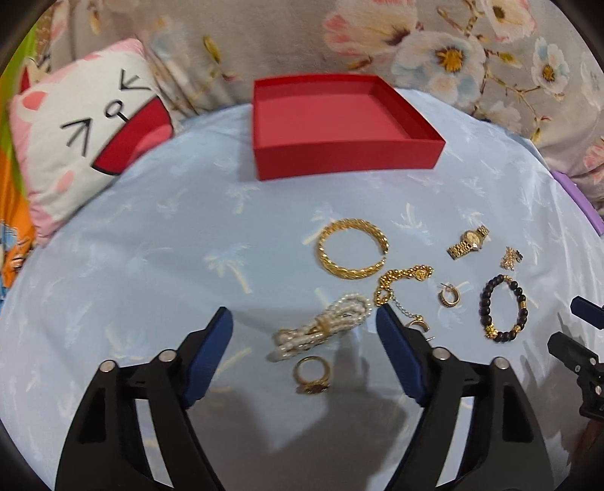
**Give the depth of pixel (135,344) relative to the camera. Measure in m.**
Around 0.127 m.

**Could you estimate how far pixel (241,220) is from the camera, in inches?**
About 8.5 in.

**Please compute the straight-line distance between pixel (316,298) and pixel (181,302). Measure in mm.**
Around 100 mm.

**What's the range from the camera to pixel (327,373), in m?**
Close to 0.121 m.

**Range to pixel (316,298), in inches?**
Estimated at 6.2 in.

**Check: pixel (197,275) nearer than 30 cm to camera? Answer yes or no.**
Yes.

